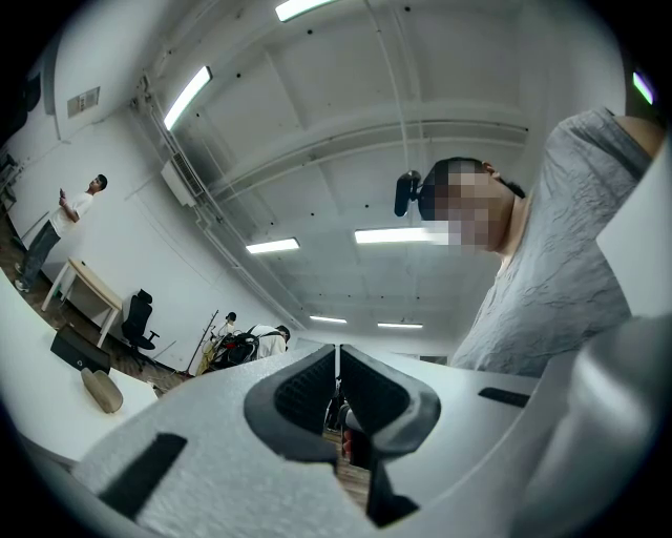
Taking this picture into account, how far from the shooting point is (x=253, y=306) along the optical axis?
425.1cm

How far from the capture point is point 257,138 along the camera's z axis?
71.67 inches

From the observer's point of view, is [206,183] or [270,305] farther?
[270,305]

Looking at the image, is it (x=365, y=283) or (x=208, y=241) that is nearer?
(x=208, y=241)

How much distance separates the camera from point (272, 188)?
8.485 ft

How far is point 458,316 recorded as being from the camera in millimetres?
4051

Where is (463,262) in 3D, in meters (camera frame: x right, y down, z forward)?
(2.694, -0.131, 2.855)

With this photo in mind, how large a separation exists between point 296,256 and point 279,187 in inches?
74.33

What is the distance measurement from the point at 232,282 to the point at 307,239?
2.249 meters

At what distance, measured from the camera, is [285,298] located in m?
5.331

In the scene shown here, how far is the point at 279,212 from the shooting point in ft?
9.942

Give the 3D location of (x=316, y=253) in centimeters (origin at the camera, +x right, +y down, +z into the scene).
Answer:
(-48.7, -35.2, 379.8)

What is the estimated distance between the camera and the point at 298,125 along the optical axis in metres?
1.634

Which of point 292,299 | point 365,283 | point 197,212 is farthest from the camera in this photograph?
point 292,299

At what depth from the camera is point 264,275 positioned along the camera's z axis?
14.672 ft

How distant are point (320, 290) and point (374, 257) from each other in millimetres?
2433

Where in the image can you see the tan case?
[102,391]

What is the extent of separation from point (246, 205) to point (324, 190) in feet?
5.957
